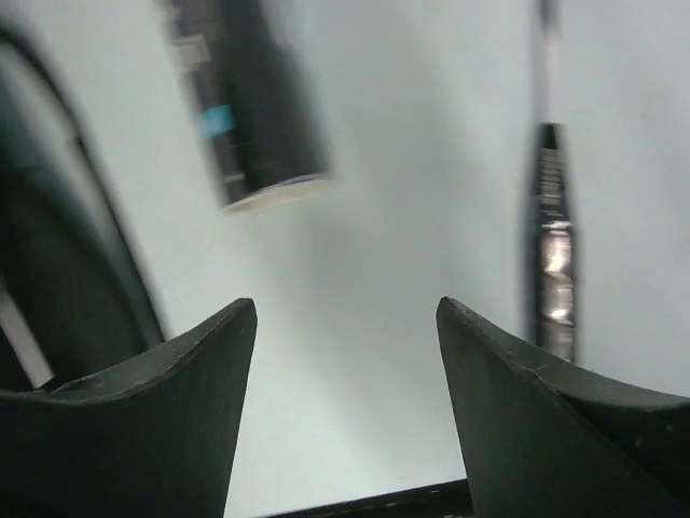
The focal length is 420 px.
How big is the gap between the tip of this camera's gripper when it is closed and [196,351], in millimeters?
63

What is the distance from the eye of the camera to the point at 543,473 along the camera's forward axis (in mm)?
70

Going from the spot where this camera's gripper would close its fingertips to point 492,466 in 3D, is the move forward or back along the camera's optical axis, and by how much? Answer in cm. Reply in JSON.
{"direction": "back", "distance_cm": 5.5}

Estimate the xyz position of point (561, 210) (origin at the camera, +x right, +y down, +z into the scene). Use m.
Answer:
(0.112, -0.027, 0.223)

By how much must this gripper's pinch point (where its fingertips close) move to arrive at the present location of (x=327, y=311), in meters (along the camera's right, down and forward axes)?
(-0.014, 0.017, 0.142)

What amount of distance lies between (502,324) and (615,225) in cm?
7.9

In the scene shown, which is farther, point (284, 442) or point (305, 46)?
point (284, 442)

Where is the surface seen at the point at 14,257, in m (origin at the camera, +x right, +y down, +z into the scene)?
(-0.278, -0.004, 0.345)

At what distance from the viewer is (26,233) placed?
13.53 inches

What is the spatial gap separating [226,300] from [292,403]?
0.304 feet

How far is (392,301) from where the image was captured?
0.888 ft

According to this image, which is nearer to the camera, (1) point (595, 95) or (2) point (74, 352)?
(1) point (595, 95)

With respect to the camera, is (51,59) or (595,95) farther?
(51,59)

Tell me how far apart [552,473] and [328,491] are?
0.29 m

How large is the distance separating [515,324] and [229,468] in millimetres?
181

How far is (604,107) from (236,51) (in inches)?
7.37

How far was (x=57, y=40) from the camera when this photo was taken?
349 millimetres

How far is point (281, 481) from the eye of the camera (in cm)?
33.7

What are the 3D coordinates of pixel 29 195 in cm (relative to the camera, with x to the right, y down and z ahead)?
(-26.5, -5.4, 34.4)

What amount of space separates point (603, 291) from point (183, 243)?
289 millimetres

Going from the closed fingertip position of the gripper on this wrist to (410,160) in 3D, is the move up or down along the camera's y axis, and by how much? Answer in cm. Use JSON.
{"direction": "up", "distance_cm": 7.7}

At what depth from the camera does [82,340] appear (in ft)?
1.15

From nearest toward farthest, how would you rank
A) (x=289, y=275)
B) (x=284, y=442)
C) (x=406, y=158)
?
(x=406, y=158)
(x=289, y=275)
(x=284, y=442)

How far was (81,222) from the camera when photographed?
0.36 metres

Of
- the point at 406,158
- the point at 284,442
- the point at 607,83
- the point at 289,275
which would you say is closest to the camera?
the point at 607,83

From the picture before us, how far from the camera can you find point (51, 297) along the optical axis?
0.35m

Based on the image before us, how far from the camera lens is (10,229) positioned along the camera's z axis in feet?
1.13
